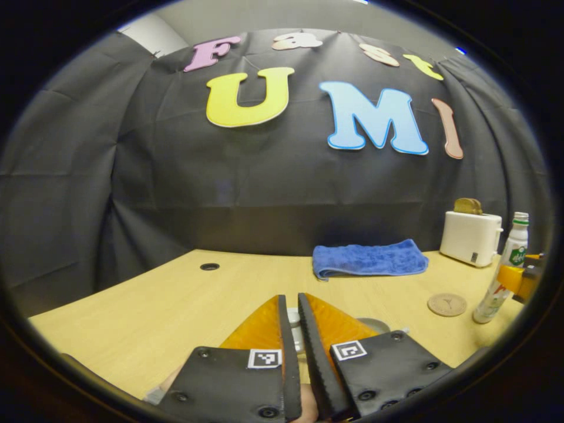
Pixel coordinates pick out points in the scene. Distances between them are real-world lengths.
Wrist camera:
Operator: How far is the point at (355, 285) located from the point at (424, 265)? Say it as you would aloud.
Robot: Two hundred twenty-three millimetres
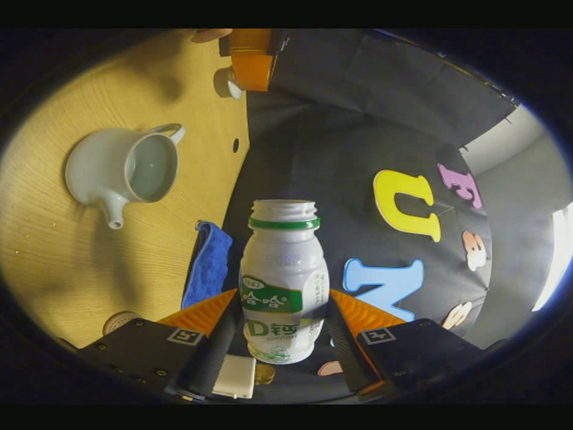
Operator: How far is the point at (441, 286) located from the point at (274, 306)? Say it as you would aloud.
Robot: Six hundred seventy-eight millimetres
